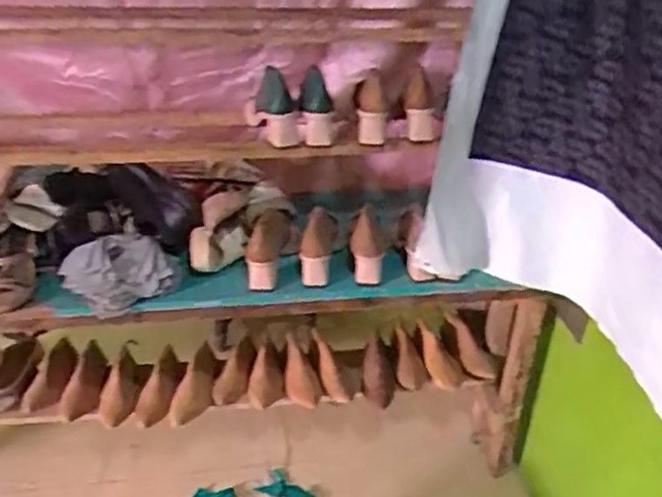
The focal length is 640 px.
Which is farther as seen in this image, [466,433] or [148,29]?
[466,433]

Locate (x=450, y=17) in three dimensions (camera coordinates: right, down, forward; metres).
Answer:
(0.253, -0.488, 1.349)

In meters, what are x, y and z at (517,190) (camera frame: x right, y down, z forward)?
(0.372, -0.115, 1.266)

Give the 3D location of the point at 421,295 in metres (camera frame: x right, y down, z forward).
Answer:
(0.179, 0.093, 1.258)

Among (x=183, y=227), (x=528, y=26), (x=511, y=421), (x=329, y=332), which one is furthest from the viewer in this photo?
(x=329, y=332)

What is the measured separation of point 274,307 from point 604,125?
2.300ft

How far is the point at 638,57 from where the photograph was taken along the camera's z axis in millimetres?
1127

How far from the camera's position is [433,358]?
1.590 m

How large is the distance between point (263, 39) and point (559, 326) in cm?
89.3

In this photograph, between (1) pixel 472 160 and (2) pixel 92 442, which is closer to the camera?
(1) pixel 472 160

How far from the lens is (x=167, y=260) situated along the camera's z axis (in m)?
1.265

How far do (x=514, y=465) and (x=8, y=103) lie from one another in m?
1.406

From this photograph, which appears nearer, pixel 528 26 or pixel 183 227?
pixel 528 26

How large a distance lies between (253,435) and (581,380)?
2.622ft

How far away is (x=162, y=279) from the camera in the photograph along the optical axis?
1.203 metres

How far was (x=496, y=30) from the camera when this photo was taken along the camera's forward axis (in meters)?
1.158

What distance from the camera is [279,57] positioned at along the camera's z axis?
1.472m

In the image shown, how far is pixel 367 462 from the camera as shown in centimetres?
166.0

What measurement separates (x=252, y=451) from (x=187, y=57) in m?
0.968

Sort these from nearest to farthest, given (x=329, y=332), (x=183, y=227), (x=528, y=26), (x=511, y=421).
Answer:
(x=528, y=26) < (x=183, y=227) < (x=511, y=421) < (x=329, y=332)

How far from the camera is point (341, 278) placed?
49.86 inches

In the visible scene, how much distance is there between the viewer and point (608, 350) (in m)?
1.366

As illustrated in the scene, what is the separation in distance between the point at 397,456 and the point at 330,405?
0.840 ft
